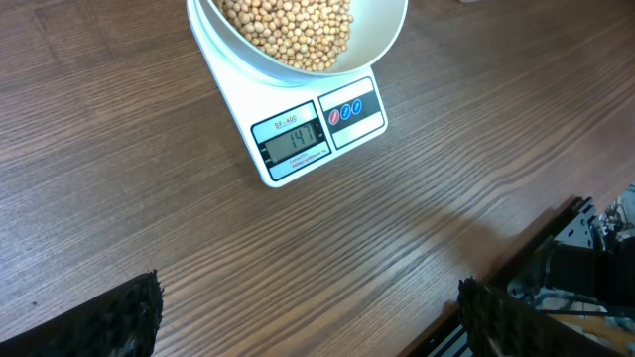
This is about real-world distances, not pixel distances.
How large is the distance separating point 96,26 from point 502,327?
32.0 cm

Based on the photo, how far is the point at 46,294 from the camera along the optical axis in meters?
0.235

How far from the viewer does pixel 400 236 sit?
371 mm

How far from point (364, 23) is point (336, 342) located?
313 mm

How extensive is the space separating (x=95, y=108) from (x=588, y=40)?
723mm

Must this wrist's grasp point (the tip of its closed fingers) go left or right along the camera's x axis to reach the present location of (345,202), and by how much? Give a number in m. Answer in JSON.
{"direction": "right", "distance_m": 0.030}

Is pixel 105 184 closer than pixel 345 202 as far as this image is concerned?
Yes

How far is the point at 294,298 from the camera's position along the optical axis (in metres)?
0.316

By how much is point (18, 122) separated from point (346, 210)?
0.920ft

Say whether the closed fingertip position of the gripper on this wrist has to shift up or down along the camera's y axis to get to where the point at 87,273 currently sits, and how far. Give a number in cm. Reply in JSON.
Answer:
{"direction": "down", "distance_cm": 3.9}

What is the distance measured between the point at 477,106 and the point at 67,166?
45.2 centimetres

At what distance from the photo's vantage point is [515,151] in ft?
1.502

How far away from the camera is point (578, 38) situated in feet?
1.746

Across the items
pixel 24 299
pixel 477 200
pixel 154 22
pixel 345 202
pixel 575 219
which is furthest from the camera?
pixel 575 219

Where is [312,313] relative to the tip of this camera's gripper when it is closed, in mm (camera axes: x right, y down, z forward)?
(-6, 102, 229)

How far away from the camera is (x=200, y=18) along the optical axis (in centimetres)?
22.5

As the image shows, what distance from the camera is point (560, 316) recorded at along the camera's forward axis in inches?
16.83

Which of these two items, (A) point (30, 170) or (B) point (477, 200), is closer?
(A) point (30, 170)

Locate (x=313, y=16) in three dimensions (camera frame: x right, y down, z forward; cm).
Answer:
(-0.4, -13.2, 26.0)

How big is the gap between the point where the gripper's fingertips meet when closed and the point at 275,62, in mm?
155

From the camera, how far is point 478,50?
0.431 meters

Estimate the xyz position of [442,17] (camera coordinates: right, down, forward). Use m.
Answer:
(0.156, -0.205, 0.404)

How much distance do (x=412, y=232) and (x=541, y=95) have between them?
1.039 feet

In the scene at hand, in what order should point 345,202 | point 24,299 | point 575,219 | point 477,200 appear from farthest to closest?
point 575,219 > point 477,200 > point 345,202 > point 24,299

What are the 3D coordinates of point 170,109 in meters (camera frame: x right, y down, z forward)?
(-0.126, -0.059, 0.272)

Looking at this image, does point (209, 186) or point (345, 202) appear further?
point (345, 202)

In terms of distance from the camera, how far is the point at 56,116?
0.783 feet
